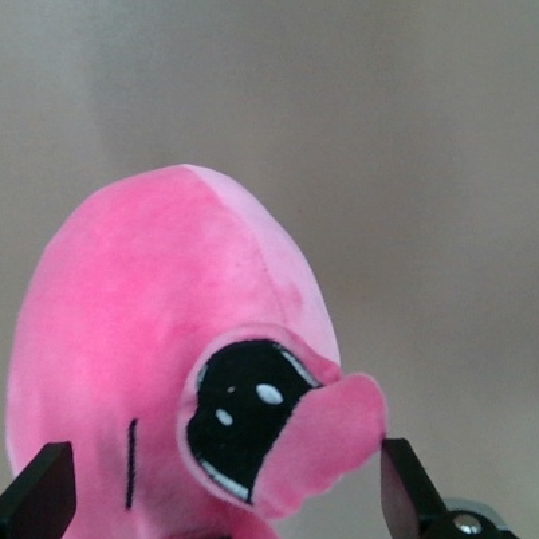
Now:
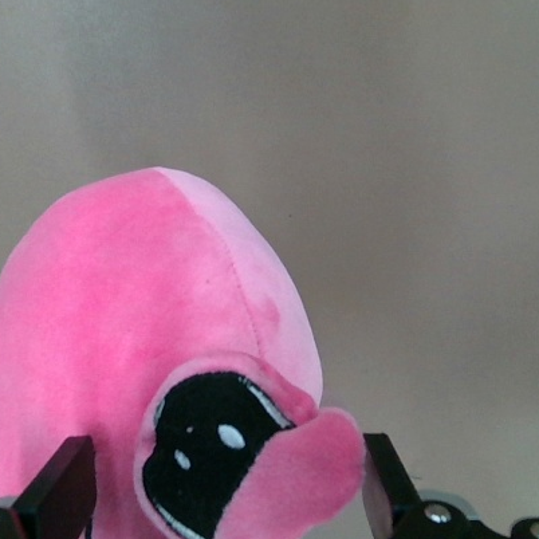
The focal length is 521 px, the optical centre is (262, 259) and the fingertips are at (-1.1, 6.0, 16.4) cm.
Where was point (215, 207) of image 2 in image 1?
[240, 199]
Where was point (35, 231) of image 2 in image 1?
[72, 222]
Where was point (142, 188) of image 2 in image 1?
[173, 182]
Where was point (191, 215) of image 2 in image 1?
[219, 206]
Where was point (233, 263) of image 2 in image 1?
[260, 249]
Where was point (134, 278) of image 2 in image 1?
[170, 262]
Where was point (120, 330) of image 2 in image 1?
[158, 308]
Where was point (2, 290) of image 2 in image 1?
[43, 276]
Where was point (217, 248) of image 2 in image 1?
[245, 235]
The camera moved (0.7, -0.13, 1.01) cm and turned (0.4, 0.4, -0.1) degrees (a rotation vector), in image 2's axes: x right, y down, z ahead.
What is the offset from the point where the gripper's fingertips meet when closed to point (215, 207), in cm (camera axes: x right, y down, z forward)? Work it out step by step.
Same point in image 1: (240, 199)
Lens distortion: small, but the shift is too small to rely on once the turn is undone
Depth ≈ 16.4 cm
Right of the camera = (x − centre x) × depth / focal length = (215 − 262) × 16.4 / 521 = -1.5 cm
Down from the camera = (y − centre y) × depth / focal length = (207 − 259) × 16.4 / 521 = -1.6 cm
Offset = (right, down, depth) − fingertips = (-1.5, -1.6, 16.4) − (-1.1, 6.0, 16.4) = (-0.4, -7.6, 0.0) cm
Between the fingers? no
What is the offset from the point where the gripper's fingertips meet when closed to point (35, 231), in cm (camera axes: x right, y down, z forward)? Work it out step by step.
Same point in image 1: (72, 222)
Lens distortion: small
Without the rotation = (72, 222) rotated by (-0.4, -0.4, 0.1) degrees = (68, 225)
Parallax in x = 68 − 35 = 33 px
Pixels from centre = 68 − 262 = -194 px
Depth = (focal length × move right − pixels from centre × move ahead) / parallax = (521 × 0.7 − (-194) × 1.01) / 33 = (364.7 − (-195.94)) / 33 = 560.64 / 33 = 17.0 cm
Right of the camera = (x − centre x) × depth / focal length = (35 − 262) × 17.0 / 521 = -7.4 cm
Down from the camera = (y − centre y) × depth / focal length = (231 − 259) × 17.0 / 521 = -0.9 cm
Offset = (right, down, depth) − fingertips = (-7.4, -0.9, 17.0) − (-1.1, 6.0, 16.4) = (-6.3, -6.9, 0.6) cm
Between the fingers? no
